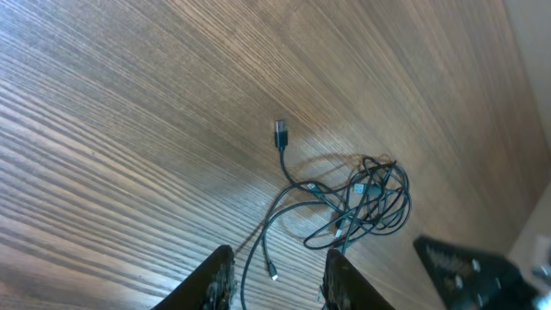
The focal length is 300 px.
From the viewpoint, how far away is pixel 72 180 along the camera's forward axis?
0.25m

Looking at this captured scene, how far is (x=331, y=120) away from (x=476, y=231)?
20.88 inches

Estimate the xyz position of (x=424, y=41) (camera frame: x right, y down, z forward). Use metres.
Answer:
(0.210, -0.160, 0.416)

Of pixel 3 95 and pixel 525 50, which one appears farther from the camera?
pixel 525 50

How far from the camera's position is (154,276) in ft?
1.00

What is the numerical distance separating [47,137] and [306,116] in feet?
0.80

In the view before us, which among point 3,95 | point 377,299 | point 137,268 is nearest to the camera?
point 377,299

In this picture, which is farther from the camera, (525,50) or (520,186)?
(520,186)

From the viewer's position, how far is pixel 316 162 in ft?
1.22

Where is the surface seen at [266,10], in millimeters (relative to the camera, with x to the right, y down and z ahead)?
(-9, -141, 293)

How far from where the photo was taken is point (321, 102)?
35.4cm

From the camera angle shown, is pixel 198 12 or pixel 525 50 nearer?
pixel 198 12

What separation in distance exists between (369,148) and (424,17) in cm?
19.3

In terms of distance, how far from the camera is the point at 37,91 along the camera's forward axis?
223 millimetres

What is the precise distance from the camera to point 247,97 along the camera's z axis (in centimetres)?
30.6

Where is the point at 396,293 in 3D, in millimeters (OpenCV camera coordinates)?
(228, 262, 553)

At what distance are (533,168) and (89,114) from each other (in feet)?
3.09

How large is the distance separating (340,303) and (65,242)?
0.27 metres

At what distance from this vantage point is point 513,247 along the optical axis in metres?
0.80

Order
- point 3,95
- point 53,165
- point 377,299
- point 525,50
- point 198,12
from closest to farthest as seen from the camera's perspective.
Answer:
point 377,299, point 3,95, point 53,165, point 198,12, point 525,50

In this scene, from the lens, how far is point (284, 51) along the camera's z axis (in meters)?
0.31

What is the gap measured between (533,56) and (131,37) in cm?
68.4

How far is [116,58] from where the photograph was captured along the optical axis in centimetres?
24.2
